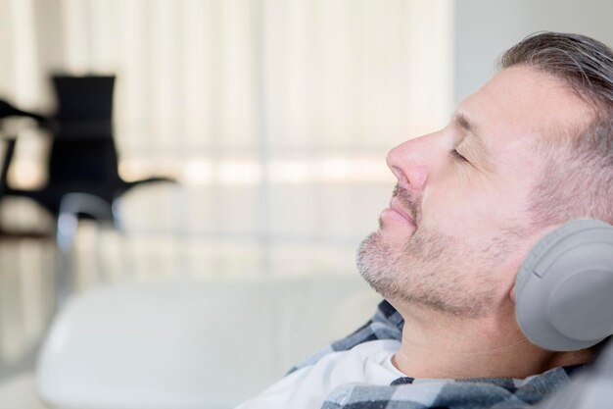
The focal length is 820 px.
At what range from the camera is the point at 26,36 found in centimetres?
630

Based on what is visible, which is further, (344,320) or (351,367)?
(344,320)

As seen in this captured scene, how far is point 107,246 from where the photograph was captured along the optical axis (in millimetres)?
5730

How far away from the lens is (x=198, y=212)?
19.4 feet

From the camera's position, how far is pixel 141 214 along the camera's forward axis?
602cm

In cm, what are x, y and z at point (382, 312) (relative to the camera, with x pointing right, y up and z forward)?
(10, -14, 110)

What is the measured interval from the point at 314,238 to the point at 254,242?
42cm

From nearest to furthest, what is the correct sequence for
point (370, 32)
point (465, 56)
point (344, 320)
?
point (344, 320), point (465, 56), point (370, 32)

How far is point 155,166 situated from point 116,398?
476cm

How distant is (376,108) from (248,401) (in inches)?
172

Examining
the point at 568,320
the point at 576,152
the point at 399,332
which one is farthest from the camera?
the point at 399,332

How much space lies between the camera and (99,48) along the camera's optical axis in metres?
5.99

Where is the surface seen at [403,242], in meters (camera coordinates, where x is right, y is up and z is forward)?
(0.11, -0.04, 0.93)

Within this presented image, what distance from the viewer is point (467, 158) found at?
92 centimetres

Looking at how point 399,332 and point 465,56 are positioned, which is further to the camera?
point 465,56

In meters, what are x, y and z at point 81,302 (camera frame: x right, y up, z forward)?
(-0.40, -0.17, 1.46)

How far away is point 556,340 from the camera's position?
2.32 feet

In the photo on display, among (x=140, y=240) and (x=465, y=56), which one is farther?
(x=140, y=240)

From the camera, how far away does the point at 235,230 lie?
5.73 m

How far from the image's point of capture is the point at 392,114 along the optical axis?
527 cm

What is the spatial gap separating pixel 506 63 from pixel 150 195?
5187mm

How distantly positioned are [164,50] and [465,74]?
12.7 feet

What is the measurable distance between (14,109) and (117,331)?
3.40m
